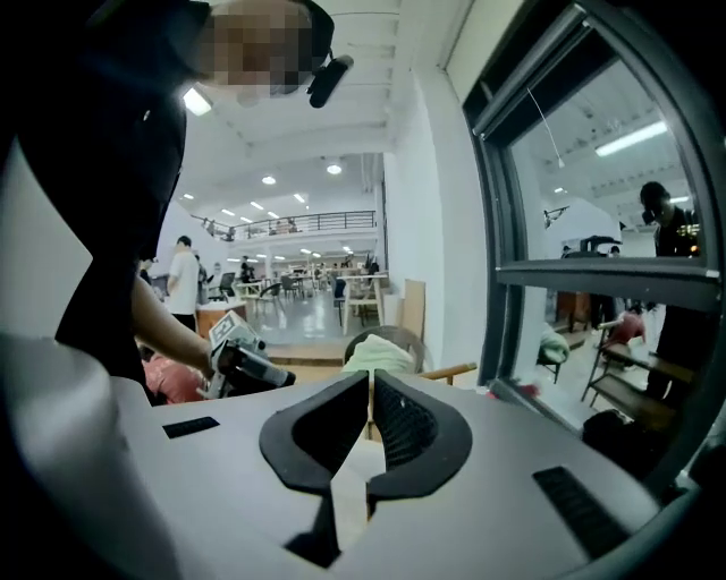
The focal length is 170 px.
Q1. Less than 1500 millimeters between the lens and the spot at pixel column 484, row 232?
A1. Yes.

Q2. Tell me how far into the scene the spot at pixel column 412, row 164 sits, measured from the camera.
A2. About 115.7 centimeters.

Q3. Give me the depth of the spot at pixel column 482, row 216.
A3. About 74.6 centimeters.

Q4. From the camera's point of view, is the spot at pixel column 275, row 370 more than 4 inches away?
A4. Yes.

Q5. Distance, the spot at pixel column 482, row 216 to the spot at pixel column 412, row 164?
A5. About 77.4 centimeters.

